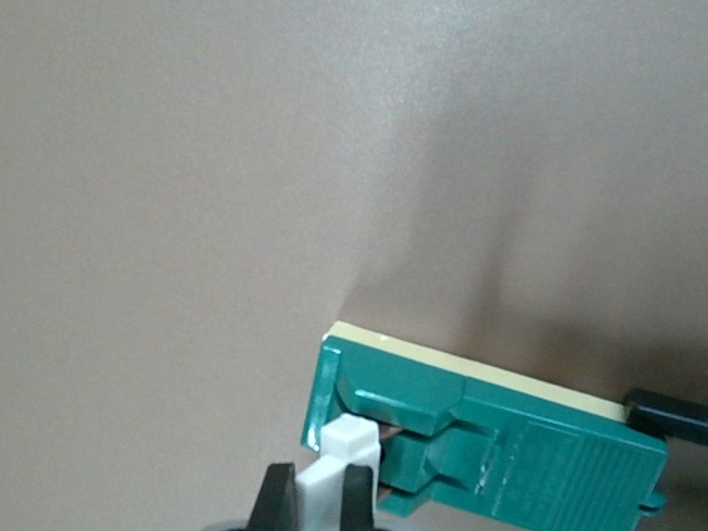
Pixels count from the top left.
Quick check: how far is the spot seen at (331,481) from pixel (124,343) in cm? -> 13.1
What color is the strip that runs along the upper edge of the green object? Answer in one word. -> Yellow
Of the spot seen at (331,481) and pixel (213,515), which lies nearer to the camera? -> spot seen at (331,481)
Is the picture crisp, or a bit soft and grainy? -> A bit soft and grainy
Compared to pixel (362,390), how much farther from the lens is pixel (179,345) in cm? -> 6.1
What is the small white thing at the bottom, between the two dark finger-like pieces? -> It is a white, blocky piece that sits between what look like the gripper's dark fingers.
